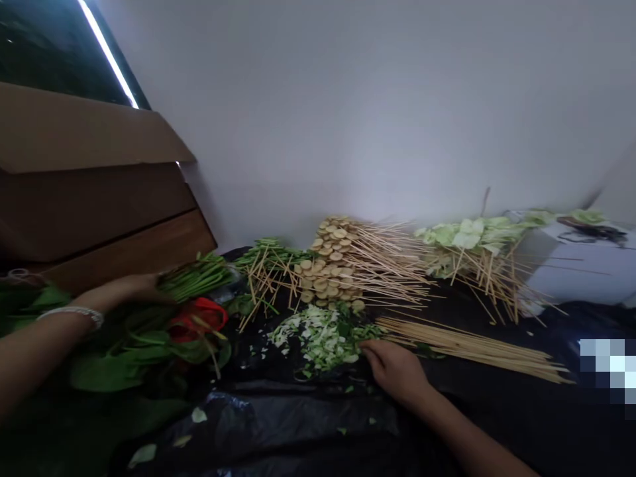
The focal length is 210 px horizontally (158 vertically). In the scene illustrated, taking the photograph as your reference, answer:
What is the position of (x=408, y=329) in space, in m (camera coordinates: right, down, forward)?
(0.187, 0.245, 0.398)

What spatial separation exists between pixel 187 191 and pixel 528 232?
2.980 feet

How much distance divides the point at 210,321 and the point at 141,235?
35.1 cm

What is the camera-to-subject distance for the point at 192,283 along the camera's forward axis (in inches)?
19.34

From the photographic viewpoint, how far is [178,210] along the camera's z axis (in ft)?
2.093

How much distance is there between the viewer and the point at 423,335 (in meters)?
0.381

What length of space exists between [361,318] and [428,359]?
150 millimetres

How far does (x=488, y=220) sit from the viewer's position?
0.513 m

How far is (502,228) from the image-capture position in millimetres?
449

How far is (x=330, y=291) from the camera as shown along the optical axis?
473 millimetres

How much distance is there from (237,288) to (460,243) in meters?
0.583

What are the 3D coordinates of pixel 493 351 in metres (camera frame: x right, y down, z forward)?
(0.317, 0.271, 0.331)

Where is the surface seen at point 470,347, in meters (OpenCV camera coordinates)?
(0.281, 0.264, 0.342)

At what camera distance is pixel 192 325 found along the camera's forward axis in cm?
39.1

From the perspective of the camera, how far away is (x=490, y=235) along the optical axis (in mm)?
457

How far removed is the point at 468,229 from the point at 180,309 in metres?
0.692

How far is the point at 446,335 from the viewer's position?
1.228 feet

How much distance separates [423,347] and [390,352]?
104mm
